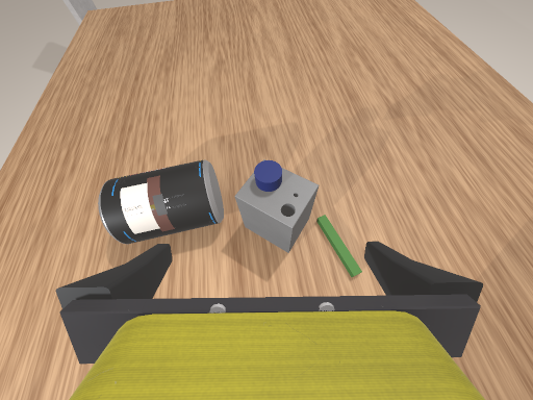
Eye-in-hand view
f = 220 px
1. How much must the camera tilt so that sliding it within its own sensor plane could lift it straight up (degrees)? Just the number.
61
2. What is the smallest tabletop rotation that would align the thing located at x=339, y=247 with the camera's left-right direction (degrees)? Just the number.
66
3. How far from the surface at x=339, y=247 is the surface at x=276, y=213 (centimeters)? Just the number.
10
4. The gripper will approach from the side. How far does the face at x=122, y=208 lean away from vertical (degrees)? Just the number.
60
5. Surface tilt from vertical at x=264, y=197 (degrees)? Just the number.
89
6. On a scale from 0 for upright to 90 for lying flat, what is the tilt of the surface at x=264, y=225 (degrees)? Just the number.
0
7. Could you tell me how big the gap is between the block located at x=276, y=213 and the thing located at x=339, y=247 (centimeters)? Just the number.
1
